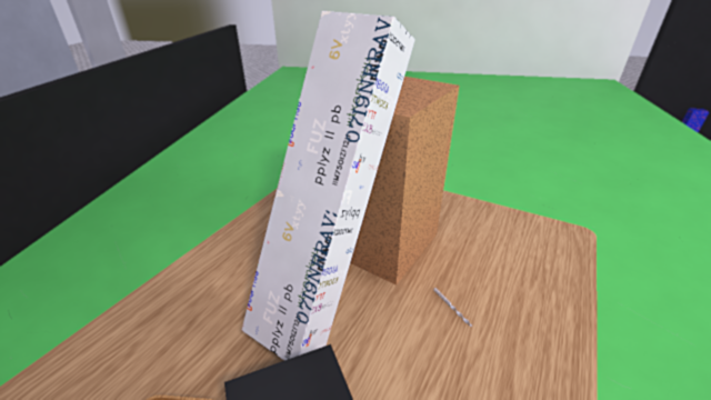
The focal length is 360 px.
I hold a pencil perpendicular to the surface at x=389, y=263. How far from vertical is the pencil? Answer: 90 deg
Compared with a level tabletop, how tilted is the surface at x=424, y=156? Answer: 90 deg
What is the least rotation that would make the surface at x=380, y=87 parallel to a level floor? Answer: 89 deg
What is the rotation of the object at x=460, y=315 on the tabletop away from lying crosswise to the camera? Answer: 60 deg
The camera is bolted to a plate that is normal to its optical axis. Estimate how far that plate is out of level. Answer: 57 deg
